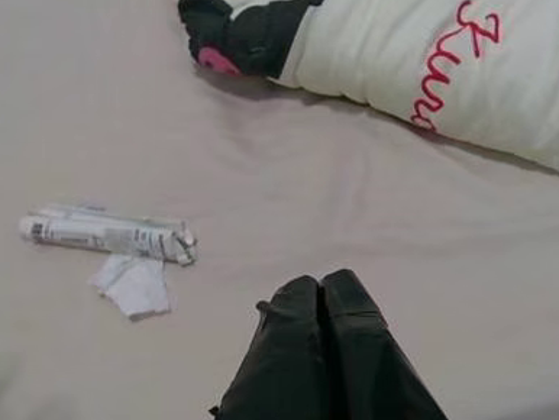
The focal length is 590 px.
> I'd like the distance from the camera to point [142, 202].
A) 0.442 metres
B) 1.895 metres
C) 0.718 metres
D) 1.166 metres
A
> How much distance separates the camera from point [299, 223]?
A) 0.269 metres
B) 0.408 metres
B
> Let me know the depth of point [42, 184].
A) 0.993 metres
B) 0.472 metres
B
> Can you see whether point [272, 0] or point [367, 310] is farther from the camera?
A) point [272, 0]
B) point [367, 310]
A
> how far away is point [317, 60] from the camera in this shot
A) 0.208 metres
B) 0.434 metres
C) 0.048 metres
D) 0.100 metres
B
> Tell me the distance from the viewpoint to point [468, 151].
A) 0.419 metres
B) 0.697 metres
A
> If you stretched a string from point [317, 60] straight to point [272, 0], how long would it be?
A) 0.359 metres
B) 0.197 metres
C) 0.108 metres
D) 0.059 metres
D
